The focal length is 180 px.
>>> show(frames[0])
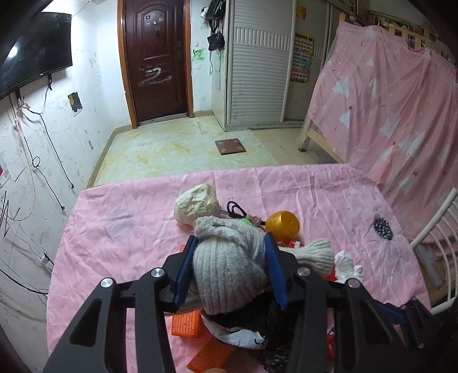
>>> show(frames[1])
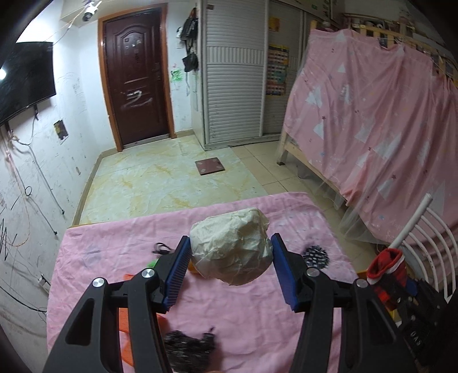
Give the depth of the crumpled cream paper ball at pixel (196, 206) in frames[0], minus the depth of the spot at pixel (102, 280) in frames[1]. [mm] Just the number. 131
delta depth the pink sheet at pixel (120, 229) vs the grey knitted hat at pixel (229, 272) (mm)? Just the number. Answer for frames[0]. 107
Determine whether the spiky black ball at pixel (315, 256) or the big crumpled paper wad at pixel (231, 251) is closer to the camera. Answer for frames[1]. big crumpled paper wad
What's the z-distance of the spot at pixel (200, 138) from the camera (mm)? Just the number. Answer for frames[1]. 2102
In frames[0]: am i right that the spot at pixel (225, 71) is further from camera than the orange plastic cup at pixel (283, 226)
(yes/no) Yes.
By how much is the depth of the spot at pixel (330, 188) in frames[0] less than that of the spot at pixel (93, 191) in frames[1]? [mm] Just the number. 1246
